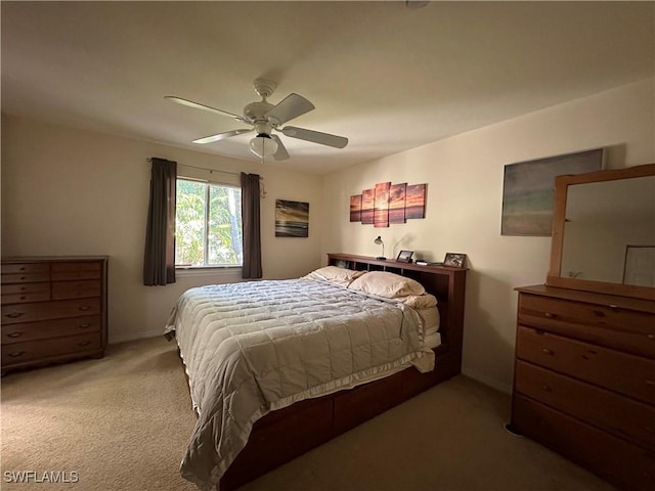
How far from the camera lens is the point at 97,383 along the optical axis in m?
2.52

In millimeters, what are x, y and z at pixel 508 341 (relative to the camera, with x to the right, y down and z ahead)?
(1696, 898, 2557)

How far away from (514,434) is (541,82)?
255 centimetres

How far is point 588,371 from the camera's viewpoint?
1.65 meters

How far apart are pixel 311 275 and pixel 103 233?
2.68 m

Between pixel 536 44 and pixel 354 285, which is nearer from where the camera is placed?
pixel 536 44

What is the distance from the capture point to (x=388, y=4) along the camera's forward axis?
133 centimetres

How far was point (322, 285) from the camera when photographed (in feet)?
11.5

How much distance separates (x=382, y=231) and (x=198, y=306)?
2539 millimetres

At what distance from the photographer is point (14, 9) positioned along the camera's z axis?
141cm

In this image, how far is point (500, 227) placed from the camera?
2.62 m

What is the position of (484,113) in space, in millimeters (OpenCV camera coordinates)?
(1418, -1197, 2459)

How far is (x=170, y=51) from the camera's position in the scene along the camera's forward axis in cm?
172

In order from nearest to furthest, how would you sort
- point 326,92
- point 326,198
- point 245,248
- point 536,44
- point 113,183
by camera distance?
point 536,44, point 326,92, point 113,183, point 245,248, point 326,198

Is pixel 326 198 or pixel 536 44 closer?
pixel 536 44

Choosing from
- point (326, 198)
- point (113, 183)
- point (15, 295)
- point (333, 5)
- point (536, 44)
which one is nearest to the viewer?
point (333, 5)

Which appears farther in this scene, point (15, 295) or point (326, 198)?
point (326, 198)

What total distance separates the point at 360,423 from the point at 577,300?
5.51ft

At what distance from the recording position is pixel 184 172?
3.78 meters

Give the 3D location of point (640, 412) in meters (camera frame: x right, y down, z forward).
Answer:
(1.68, 0.90, 1.47)

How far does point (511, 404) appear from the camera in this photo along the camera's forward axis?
221 centimetres

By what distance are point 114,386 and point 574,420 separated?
3571 mm

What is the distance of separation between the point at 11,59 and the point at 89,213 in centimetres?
181
